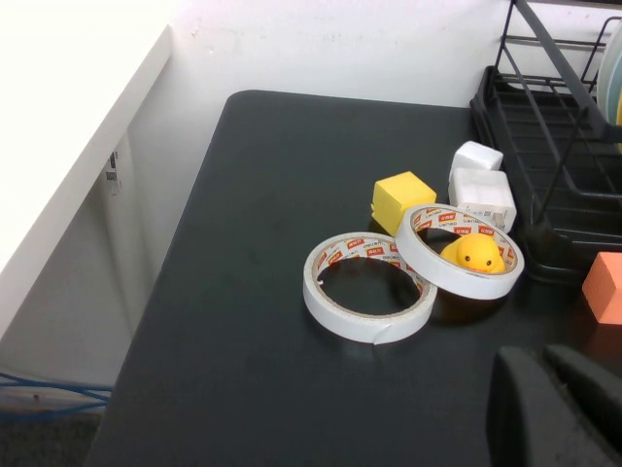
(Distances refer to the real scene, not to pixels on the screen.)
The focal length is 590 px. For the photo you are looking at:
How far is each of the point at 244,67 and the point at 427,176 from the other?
0.266 m

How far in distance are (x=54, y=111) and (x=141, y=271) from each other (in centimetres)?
34.6

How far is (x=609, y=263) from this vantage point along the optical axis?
1.370 feet

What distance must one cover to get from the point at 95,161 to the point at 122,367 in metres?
0.223

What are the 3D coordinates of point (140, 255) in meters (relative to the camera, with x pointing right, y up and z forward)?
(-0.233, -0.020, 0.821)

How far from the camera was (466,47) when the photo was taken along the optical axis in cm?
64.7

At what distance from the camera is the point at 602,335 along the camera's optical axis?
41.2 cm

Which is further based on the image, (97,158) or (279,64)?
(279,64)

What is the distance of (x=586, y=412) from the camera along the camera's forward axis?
85 mm

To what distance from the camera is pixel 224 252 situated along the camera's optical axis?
1.489 ft

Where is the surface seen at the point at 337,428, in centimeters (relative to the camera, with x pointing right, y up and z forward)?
(1.7, -10.8, 34.1)

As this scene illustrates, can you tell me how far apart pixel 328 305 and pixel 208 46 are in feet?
1.325

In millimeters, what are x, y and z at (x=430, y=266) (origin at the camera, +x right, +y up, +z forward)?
(85, -17, 409)

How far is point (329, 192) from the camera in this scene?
527 mm

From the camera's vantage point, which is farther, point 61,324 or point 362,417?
point 61,324

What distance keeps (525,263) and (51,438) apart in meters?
1.057

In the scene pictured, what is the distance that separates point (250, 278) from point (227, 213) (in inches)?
3.25

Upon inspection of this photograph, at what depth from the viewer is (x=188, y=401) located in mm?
348

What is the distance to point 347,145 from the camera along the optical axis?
0.592m

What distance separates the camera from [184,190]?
31.42 inches

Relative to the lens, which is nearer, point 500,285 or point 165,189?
point 500,285

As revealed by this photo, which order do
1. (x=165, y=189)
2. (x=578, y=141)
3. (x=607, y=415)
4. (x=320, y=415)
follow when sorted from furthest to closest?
(x=165, y=189) → (x=578, y=141) → (x=320, y=415) → (x=607, y=415)

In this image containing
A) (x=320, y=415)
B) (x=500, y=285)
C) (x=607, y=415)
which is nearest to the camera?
(x=607, y=415)
